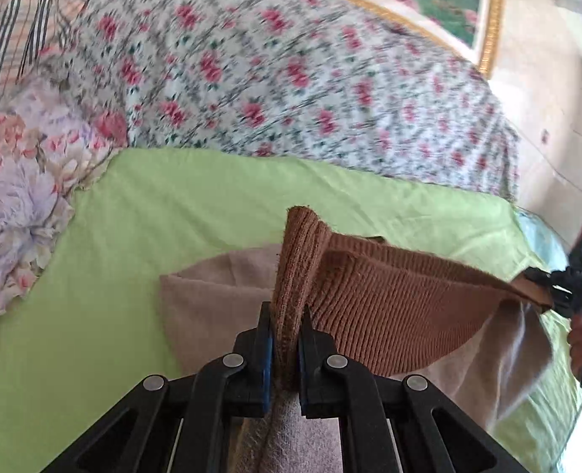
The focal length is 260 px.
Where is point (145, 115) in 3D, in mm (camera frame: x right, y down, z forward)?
(-259, -220, 379)

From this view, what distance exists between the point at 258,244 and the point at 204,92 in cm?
28.1

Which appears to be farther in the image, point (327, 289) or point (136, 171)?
point (136, 171)

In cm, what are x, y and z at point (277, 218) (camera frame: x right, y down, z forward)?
(-2.0, -2.7, 39.3)

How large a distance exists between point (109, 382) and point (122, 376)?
0.051 feet

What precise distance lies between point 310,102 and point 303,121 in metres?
0.04

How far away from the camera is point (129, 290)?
0.800ft

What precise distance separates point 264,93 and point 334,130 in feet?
0.53

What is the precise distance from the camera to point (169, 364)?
19.9cm

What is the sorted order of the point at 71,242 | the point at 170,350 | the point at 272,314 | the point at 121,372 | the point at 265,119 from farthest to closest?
the point at 265,119
the point at 71,242
the point at 170,350
the point at 121,372
the point at 272,314

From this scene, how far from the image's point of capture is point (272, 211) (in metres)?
0.40

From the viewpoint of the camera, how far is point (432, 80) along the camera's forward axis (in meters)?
0.48

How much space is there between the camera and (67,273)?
22.7 cm

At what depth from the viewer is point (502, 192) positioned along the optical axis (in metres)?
0.72

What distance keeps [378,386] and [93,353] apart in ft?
0.82

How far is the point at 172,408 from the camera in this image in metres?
0.06

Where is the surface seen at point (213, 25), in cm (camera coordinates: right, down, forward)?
(-12.4, -35.1, 31.1)

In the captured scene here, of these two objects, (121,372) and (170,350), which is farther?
(170,350)

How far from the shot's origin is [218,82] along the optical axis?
0.38m

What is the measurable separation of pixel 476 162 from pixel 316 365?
84.1cm

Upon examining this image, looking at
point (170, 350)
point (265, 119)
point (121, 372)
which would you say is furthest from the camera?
point (265, 119)

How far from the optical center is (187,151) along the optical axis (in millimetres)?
428

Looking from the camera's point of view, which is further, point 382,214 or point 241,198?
point 382,214
